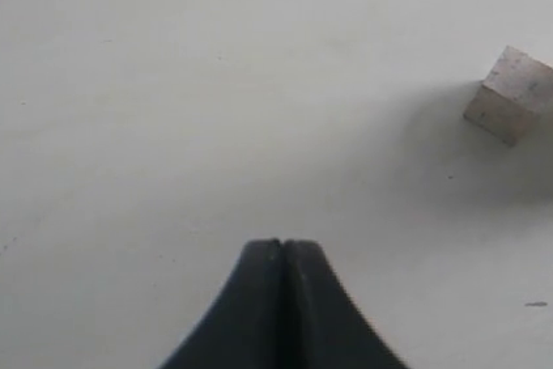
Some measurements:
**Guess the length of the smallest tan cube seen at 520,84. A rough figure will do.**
5 cm

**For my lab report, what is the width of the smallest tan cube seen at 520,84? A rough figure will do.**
4 cm

